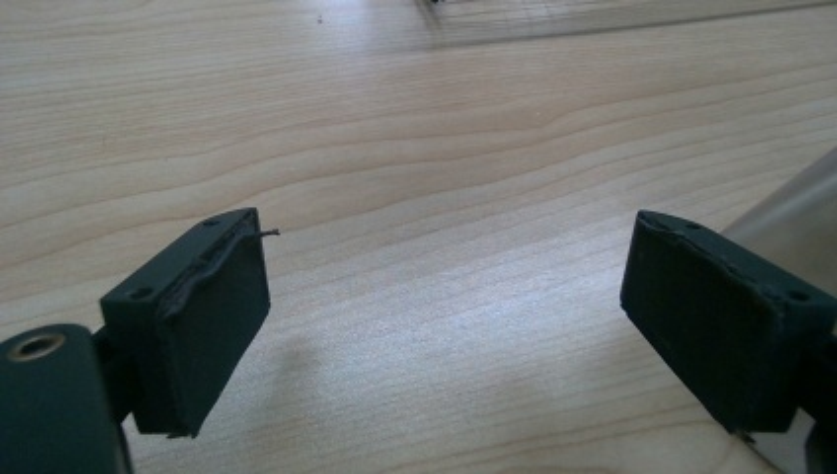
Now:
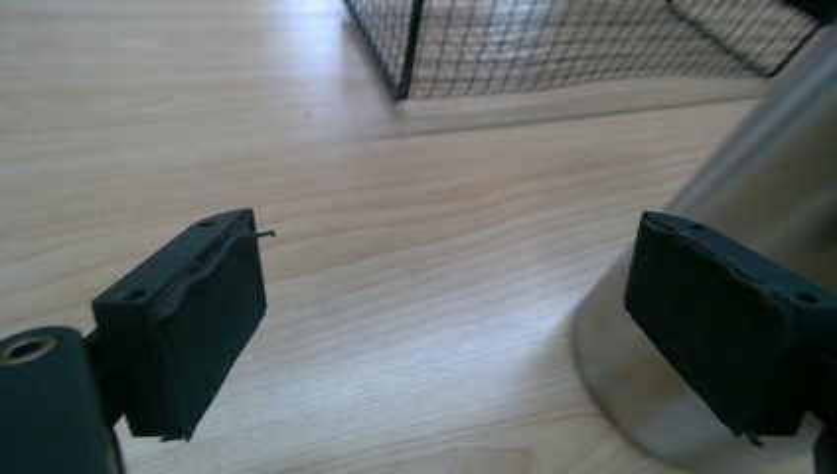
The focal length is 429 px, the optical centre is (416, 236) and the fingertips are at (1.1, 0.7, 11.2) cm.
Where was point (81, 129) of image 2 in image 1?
[35, 40]
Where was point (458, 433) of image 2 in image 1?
[524, 445]
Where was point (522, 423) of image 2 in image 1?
[609, 432]
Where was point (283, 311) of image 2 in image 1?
[287, 273]
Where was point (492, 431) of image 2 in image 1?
[570, 443]
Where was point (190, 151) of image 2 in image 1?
[171, 67]
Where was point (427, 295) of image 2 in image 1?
[477, 253]
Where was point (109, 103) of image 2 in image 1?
[70, 8]
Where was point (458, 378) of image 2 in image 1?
[522, 367]
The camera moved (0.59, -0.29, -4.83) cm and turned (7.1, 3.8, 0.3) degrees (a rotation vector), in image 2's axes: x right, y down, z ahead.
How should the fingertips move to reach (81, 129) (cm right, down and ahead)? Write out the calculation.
Same point in image 1: (35, 40)
Lens distortion: small
With the camera's turn undone = (35, 40) rotated by (-7.1, -3.8, -0.3) degrees = (1, 93)
Disparity in x = 1 - 81 = -80 px
Pixels from centre = 1 - 416 = -415 px
Depth = (focal length * move right - pixels from centre * move ahead) / disparity = (429 * 0.59 - (-415) * (-4.83)) / (-80) = (253.11 - 2004.45) / (-80) = -1751.34 / (-80) = 21.9 cm
Right of the camera: about -17.3 cm
Down from the camera: about -5.5 cm
From the fingertips = (right, down, depth) - fingertips = (-17.3, -5.5, 21.9) - (1.1, 0.7, 11.2) = (-18.4, -6.2, 10.7) cm
Between the fingers? no
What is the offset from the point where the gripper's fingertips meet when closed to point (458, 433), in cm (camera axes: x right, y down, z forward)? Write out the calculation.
Same point in image 1: (524, 445)
Lens distortion: small
With the camera's turn undone = (524, 445) rotated by (-7.1, -3.8, -0.3) degrees = (502, 511)
Disparity in y = 511 - 433 = 78 px
Pixels from centre = 511 - 236 = 275 px
Depth = (focal length * move down - pixels from centre * move ahead) / disparity = (429 * (-0.29) - 275 * (-4.83)) / 78 = (-124.41 - (-1328.25)) / 78 = 1203.84 / 78 = 15.4 cm
Right of the camera = (x - centre x) * depth / focal length = (458 - 416) * 15.4 / 429 = 1.5 cm
Down from the camera = (y - centre y) * depth / focal length = (433 - 236) * 15.4 / 429 = 7.1 cm
From the fingertips = (right, down, depth) - fingertips = (1.5, 7.1, 15.4) - (1.1, 0.7, 11.2) = (0.4, 6.4, 4.2) cm
Between the fingers? no
